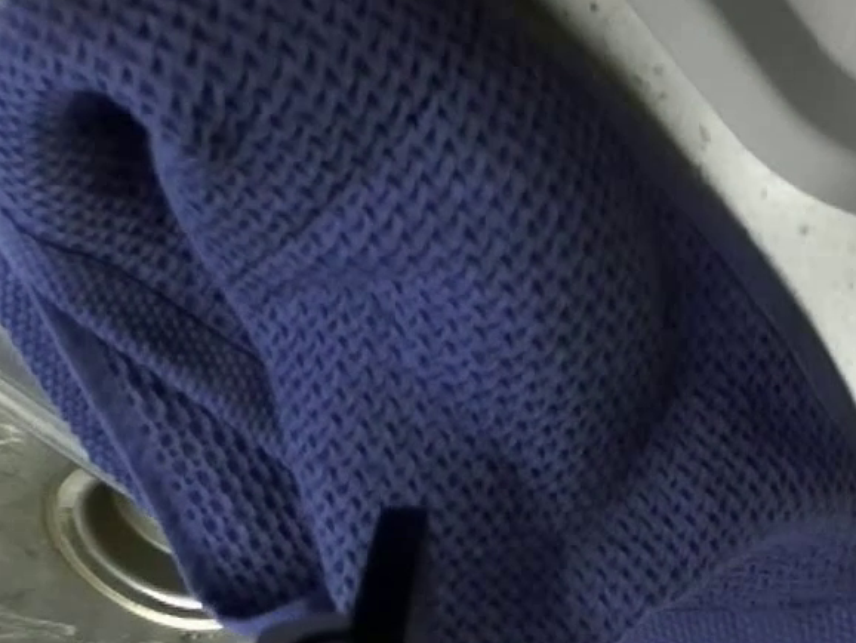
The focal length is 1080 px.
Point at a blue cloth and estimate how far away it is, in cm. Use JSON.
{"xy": [373, 283], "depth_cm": 21.5}
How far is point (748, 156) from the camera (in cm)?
23.1
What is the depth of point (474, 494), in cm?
23.5
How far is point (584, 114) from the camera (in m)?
0.205
